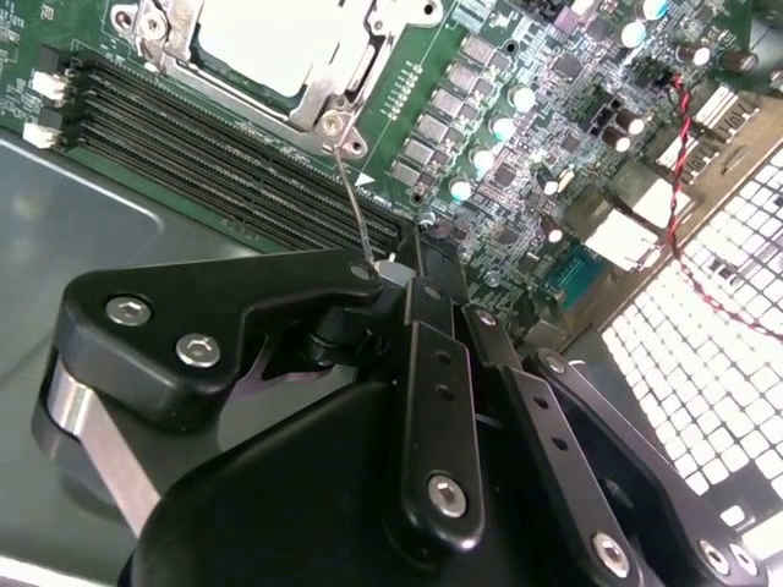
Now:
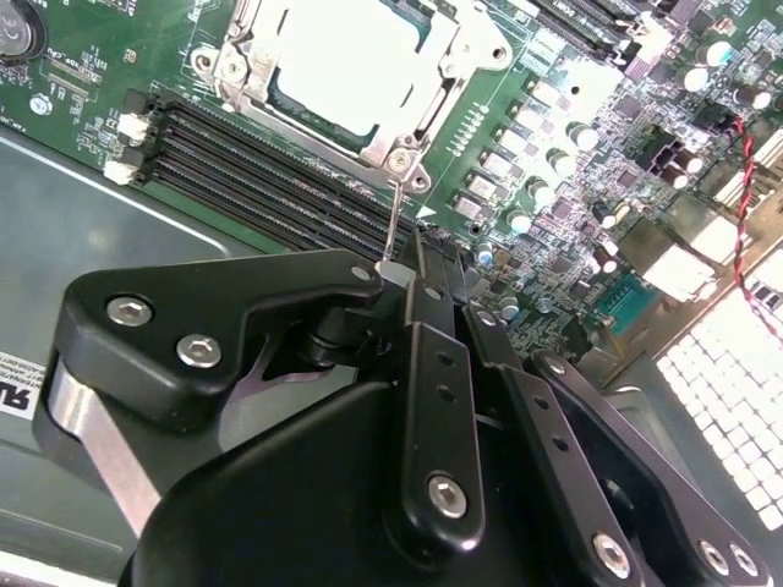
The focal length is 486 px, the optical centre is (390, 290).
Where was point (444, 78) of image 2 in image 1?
[373, 35]
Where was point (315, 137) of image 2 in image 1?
[243, 99]
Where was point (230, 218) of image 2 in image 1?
[163, 186]
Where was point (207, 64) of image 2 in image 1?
[128, 21]
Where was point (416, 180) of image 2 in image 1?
[352, 145]
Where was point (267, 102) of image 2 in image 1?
[191, 61]
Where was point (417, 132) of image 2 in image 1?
[348, 93]
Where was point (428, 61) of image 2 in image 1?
[353, 16]
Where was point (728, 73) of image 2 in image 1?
[669, 30]
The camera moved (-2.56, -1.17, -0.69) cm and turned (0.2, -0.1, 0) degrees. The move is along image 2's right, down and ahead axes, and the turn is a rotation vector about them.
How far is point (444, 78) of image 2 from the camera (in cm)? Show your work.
Match in image 1: (373, 35)
Lens distortion: small
With the camera's turn undone = (373, 35) rotated by (-0.2, 0.1, 0) degrees = (374, 37)
Shift in x = 374 - 444 = -70 px
Pixels from centre = 374 - 390 = -16 px
Depth = (focal length · move right - pixels from centre · move ahead) / shift = (486 · (-2.56) - (-16) · (-0.69)) / (-70) = (-1244.16 - 11.04) / (-70) = -1255.2 / (-70) = 17.9 cm
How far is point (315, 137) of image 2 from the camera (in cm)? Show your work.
Match in image 1: (243, 99)
Lens distortion: small
With the camera's turn undone = (243, 99) rotated by (-0.2, 0.1, 0) degrees = (244, 101)
Shift in x = 244 - 315 = -71 px
Pixels from centre = 244 - 390 = -146 px
Depth = (focal length · move right - pixels from centre · move ahead) / shift = (486 · (-2.56) - (-146) · (-0.69)) / (-71) = (-1244.16 - 100.74) / (-71) = -1344.9 / (-71) = 18.9 cm
